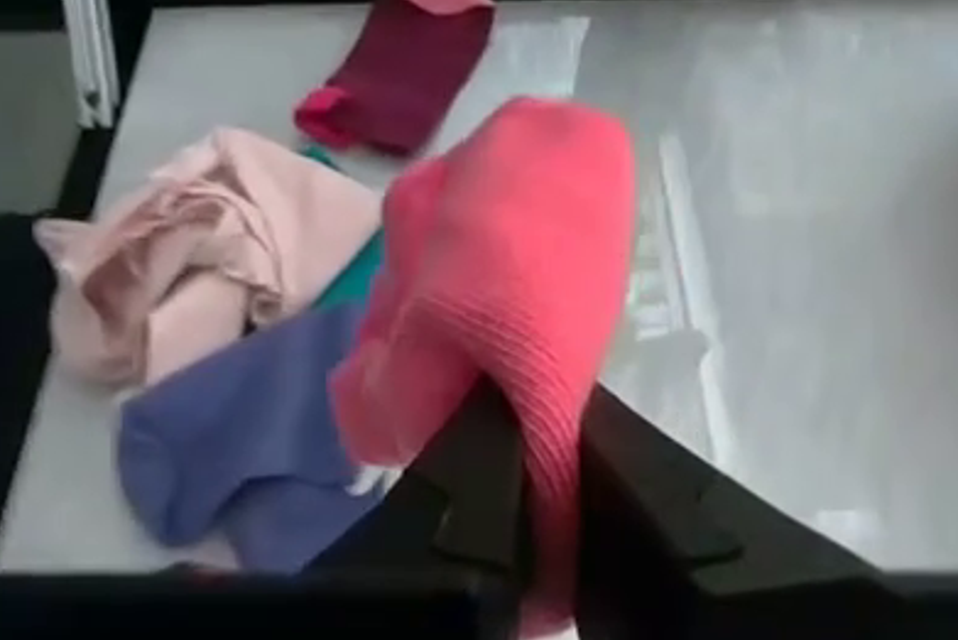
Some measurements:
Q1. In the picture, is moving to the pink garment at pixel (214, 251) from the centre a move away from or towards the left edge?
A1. towards

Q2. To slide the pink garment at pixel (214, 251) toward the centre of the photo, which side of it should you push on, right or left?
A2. left

